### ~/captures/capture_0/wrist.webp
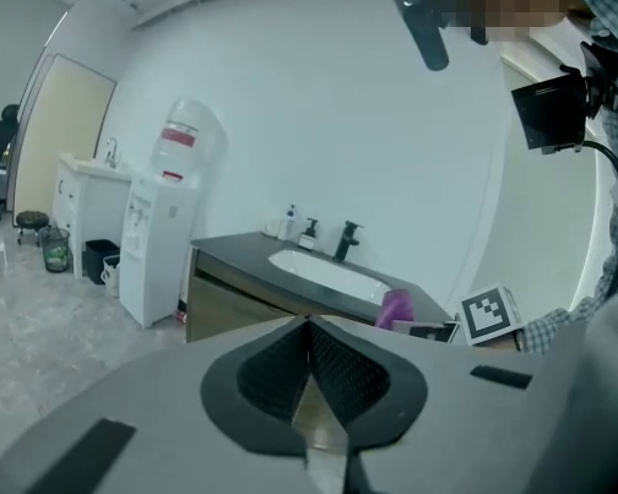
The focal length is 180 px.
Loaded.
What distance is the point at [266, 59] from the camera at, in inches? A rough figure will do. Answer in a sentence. Along the camera's viewing axis, the point at [266, 59] is 30 inches out.
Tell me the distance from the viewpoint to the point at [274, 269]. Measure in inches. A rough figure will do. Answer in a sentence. The point at [274, 269] sits 19 inches from the camera.
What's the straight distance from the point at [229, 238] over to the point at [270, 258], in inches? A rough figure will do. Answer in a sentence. As the crow flies, the point at [229, 238] to the point at [270, 258] is 7 inches.
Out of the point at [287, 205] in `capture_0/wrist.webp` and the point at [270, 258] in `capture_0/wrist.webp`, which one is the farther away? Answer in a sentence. Of the pair the point at [287, 205] in `capture_0/wrist.webp` and the point at [270, 258] in `capture_0/wrist.webp`, the one farther out is the point at [287, 205] in `capture_0/wrist.webp`.
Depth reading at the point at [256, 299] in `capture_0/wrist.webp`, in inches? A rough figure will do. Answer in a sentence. The z-distance from the camera to the point at [256, 299] in `capture_0/wrist.webp` is 18 inches.
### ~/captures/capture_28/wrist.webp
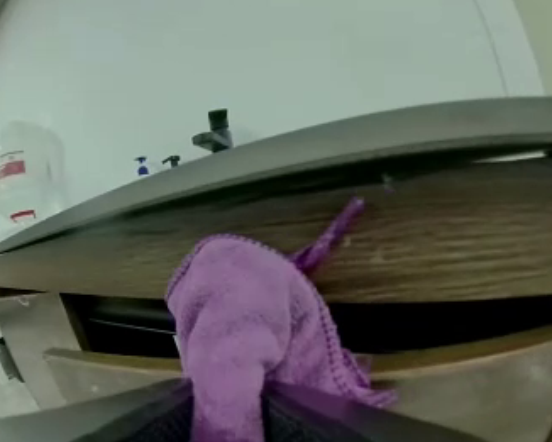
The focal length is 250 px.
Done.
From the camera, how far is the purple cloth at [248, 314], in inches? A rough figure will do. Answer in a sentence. The purple cloth at [248, 314] has a depth from the camera of 4 inches.
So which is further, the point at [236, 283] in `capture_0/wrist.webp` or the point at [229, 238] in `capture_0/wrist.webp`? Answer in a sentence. Seen from the camera, of the point at [236, 283] in `capture_0/wrist.webp` and the point at [229, 238] in `capture_0/wrist.webp` the further one is the point at [229, 238] in `capture_0/wrist.webp`.
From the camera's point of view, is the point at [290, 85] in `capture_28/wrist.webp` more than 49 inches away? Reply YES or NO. NO
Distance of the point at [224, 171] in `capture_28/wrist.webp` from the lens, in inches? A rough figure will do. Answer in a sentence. The camera depth at the point at [224, 171] in `capture_28/wrist.webp` is 4 inches.
